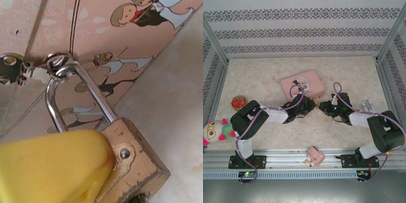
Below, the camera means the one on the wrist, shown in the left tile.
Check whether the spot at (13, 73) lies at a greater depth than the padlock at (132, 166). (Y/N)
Y
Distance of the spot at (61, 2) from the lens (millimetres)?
roughly 115 mm
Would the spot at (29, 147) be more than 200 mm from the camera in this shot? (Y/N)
N
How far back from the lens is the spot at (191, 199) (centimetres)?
roughly 14.9 cm
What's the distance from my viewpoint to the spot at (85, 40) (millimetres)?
roughly 139 mm
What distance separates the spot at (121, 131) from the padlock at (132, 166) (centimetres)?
roughly 1.2 cm
